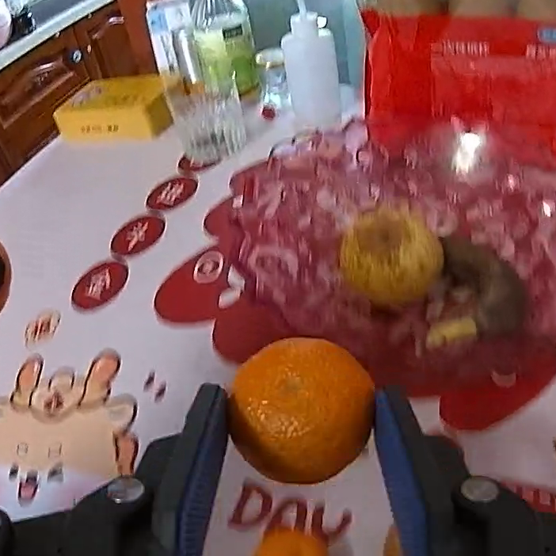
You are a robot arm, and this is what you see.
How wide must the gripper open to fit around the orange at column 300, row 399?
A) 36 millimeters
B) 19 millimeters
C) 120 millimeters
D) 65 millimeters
A) 36 millimeters
